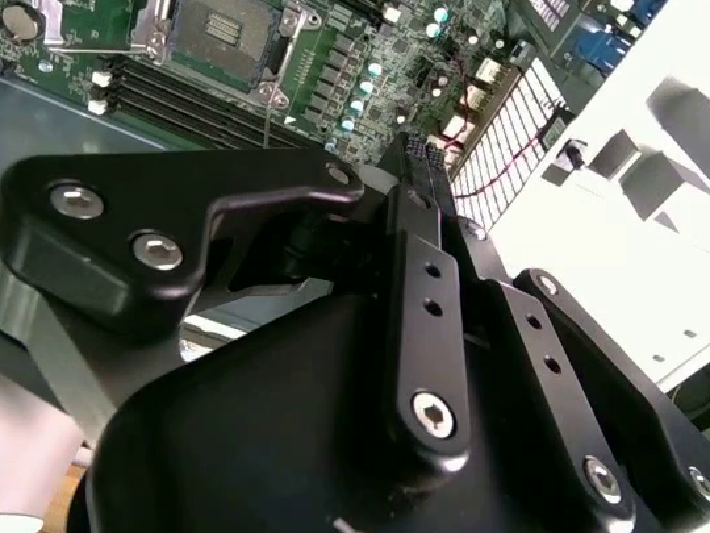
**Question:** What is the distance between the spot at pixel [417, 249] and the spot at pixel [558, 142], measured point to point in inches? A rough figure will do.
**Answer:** around 4in

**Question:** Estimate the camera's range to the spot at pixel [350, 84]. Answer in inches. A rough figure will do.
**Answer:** around 13in

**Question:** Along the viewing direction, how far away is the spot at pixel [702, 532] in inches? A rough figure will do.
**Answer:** around 3in

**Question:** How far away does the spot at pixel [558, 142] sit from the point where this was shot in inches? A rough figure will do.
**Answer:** around 7in

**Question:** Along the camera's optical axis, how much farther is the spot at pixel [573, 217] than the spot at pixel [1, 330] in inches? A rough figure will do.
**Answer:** around 12in

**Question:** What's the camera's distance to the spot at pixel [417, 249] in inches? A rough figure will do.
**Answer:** around 4in

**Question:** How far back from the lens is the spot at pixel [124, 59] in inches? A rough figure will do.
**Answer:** around 13in

